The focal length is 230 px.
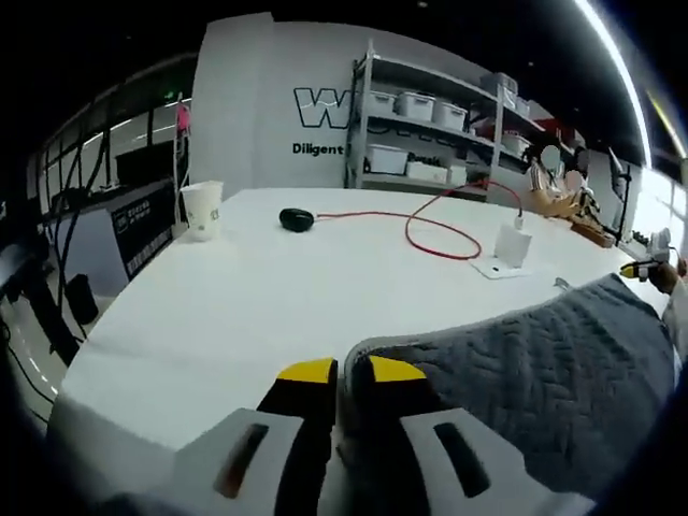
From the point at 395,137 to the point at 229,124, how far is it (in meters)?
1.754

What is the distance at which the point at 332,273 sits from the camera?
0.798ft

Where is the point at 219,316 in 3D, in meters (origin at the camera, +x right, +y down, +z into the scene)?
(-0.107, 0.048, 0.163)

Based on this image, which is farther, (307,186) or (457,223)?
(307,186)

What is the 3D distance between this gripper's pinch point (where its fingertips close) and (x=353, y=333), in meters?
0.040

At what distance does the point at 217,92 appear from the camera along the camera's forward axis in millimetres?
1492

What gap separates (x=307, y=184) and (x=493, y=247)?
217.2 centimetres

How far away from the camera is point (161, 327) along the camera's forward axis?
13.6cm

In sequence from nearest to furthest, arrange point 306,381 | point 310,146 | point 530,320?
point 306,381
point 530,320
point 310,146

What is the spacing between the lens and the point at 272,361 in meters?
0.132

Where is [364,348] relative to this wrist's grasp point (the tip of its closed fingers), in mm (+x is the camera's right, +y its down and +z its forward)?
(12, 3, 4)

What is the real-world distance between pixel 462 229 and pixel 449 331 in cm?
35.4

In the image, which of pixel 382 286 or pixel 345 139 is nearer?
pixel 382 286

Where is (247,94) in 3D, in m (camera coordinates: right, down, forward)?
(-0.986, -1.595, 1.625)

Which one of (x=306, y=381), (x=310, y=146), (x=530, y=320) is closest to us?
(x=306, y=381)

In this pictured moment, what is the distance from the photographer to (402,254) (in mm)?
303

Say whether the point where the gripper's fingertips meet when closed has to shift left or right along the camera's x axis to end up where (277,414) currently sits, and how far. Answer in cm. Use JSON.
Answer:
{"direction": "left", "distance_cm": 2.1}

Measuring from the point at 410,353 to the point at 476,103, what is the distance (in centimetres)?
312.3

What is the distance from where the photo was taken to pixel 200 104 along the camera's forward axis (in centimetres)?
146.9

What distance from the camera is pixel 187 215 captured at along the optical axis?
0.271m

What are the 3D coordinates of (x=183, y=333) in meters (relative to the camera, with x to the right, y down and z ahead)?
(-0.130, 0.059, 0.137)

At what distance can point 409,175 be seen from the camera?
6.744ft

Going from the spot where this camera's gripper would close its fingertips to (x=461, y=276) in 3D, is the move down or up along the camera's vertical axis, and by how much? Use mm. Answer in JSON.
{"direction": "up", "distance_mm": 28}

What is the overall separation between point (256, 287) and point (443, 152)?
113.81 inches

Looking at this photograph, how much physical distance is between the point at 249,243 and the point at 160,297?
153 mm

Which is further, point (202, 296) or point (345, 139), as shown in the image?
point (345, 139)

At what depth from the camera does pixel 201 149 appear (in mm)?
1670
